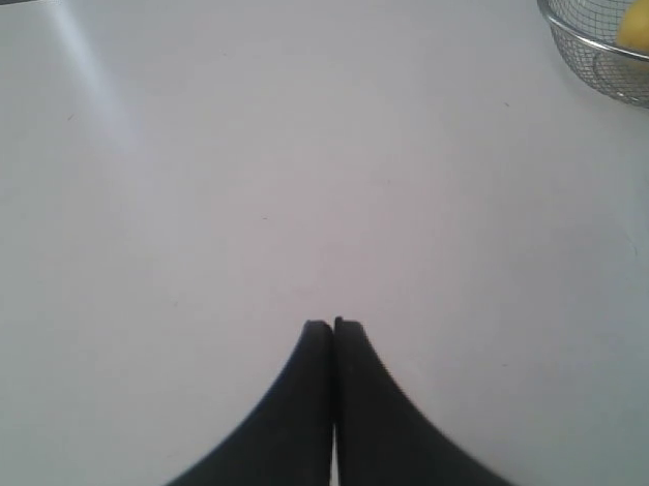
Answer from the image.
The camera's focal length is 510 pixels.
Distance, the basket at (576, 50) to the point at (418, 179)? Somewhere around 13.7cm.
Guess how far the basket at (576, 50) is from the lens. That's 34.0cm.
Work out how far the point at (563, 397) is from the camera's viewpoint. 22.7cm, roughly.
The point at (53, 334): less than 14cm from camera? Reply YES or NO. NO.
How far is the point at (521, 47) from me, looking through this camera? It's roughly 44.6cm from the lens.
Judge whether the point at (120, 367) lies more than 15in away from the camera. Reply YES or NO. NO.
